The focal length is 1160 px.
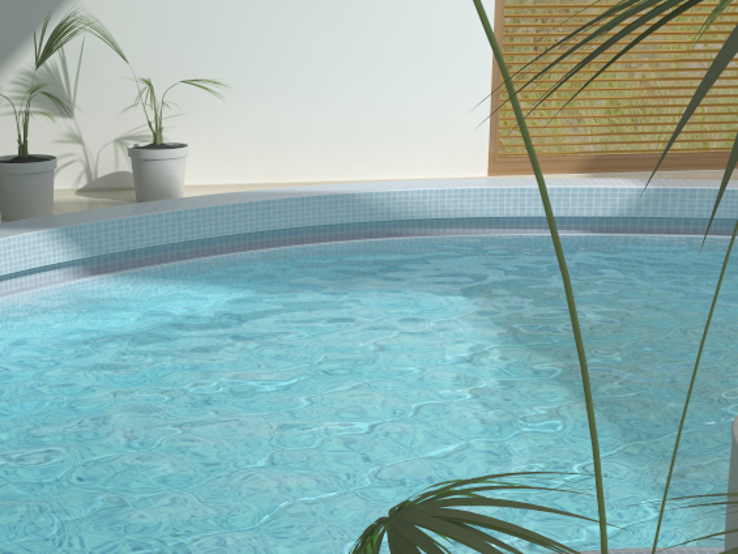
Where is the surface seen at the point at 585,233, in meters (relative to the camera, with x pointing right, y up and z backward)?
(1.48, 0.30, -8.09)

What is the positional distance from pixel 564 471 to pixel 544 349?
1439mm

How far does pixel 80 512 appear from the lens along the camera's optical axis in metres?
3.67

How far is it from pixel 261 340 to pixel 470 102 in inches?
143

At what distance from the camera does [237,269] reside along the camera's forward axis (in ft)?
22.9

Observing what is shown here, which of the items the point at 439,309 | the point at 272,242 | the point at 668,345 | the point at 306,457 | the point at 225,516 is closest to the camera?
the point at 225,516

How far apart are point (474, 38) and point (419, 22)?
16.6 inches

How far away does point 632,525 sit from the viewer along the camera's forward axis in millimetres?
3692

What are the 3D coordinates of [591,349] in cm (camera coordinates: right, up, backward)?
(103, -34, -551)

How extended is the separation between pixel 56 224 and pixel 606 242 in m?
3.60

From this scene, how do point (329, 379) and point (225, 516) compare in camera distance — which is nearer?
point (225, 516)

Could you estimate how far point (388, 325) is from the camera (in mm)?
5838

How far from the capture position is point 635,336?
573cm

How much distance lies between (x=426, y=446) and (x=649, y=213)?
422 cm

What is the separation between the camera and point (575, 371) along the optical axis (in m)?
5.18

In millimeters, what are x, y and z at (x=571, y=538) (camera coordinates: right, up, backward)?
(619, -805, -3591)

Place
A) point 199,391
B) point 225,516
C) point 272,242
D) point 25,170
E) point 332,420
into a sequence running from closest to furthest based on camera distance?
point 225,516 → point 332,420 → point 199,391 → point 25,170 → point 272,242

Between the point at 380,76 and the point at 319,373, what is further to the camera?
the point at 380,76

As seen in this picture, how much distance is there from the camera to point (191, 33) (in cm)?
804

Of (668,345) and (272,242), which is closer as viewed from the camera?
(668,345)

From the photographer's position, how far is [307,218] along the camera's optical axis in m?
7.60

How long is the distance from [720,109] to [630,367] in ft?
35.7

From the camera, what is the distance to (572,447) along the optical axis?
14.2 ft
